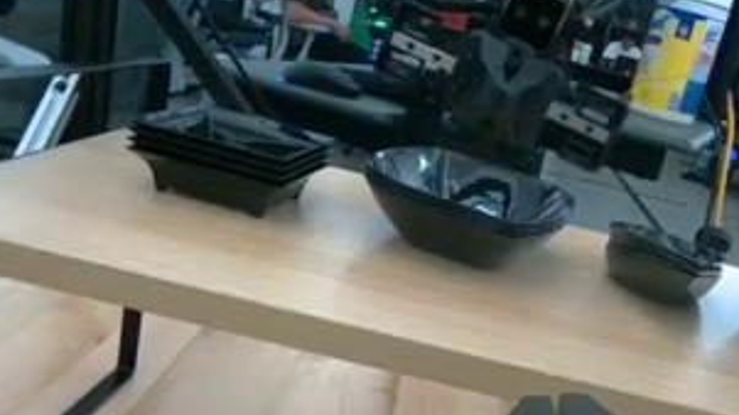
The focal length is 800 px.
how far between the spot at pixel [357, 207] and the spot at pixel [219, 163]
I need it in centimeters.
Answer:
They're about 7 cm apart.
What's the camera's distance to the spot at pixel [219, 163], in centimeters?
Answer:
31 cm.
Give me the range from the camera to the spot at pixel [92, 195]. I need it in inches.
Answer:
Roughly 12 in from the viewpoint.
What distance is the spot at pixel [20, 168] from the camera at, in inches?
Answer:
Its depth is about 12 in.
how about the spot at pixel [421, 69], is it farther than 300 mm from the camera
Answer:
yes
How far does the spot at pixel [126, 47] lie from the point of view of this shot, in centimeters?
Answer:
Approximately 79 cm.
